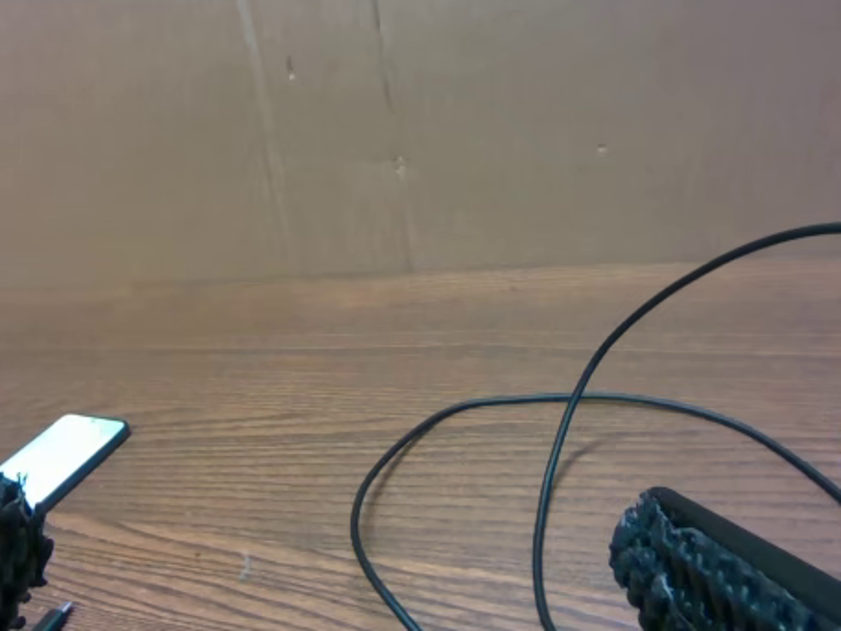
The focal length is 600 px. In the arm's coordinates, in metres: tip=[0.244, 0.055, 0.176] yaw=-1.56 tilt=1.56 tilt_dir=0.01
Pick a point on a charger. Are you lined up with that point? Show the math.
Charger: at (543, 500)
Spot straight below the gripper: below the image
Error right in the image ≈ 0.076 m
Error up in the image ≈ 0.177 m
Image right, in the arm's axes = (cos(yaw), sin(yaw)) = (cos(-1.56), sin(-1.56)) = (0.011, -1.000)
Image up, in the arm's axes = (-sin(yaw), cos(yaw)) = (1.000, 0.011)
Move = error right × image right + error up × image up = 0.076 × (0.011, -1.000) + 0.177 × (1.000, 0.011) = (0.178, -0.074) m
Target = tip + move = (0.244, 0.055) + (0.178, -0.074) = (0.422, -0.019) m
Distance to move = √(0.178² + (-0.074)²) = 0.193 m
Lined up (within 0.02 m)? 0.193 ≥ 0.02, so no
